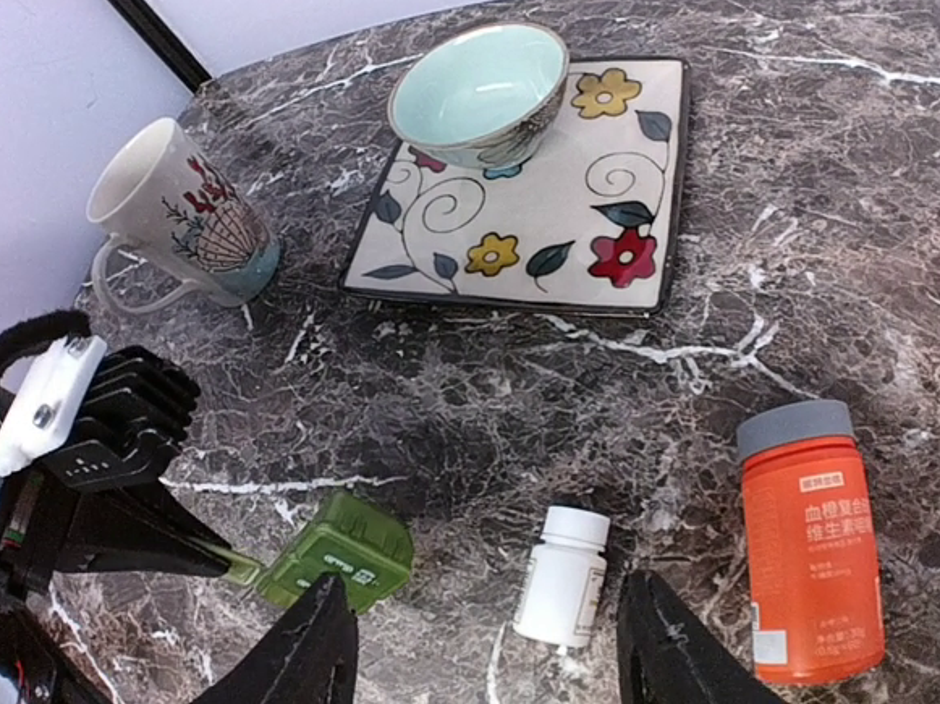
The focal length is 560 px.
Someone directly in front of the camera, looking back at it, wants to face the orange bottle located at <817, 631>. Should they turn right or left?
Answer:
Left.
If a grasp were aimed at the exact centre of this view, on which side of the white mug would the gripper close, right or left?
Answer:
Right.
If the arm drove the camera straight at either of the orange bottle located at <817, 631> or the white mug at the same speed, which would leave more time to stop before impact?
Answer:
The white mug.
If the gripper must move toward the orange bottle located at <817, 631>, should it shift right or left in the camera image?
Answer:
Right.
Does a band rising from the image's bottom edge touch the orange bottle located at <817, 631> before it touches the white mug?
Answer:
Yes.
Zoomed in at the bottom of this image and scrolling up, which of the orange bottle located at <817, 631> or the white mug comes into view first?
Answer:
The orange bottle.
